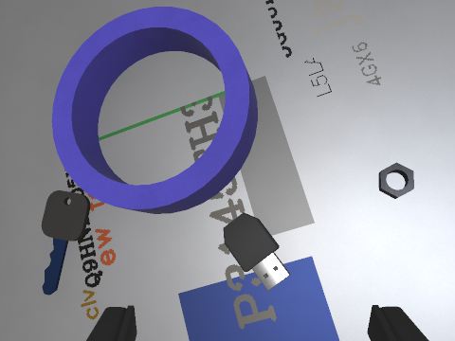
| the plug at (255, 249) separation from fingertips | 54 mm |
| Gripper-view vertical move to the nut at (403, 172) | up |
| forward distance from fingertips along the approach axis to the key at (63, 230) | 82 mm |
| the roll of tape at (104, 70) vs the point at (91, 276) closer to fingers | the point at (91, 276) |
| lens-to-nut at (403, 172) distance | 169 mm |
| L/R offset from the fingertips to the nut at (403, 172) | right by 67 mm |
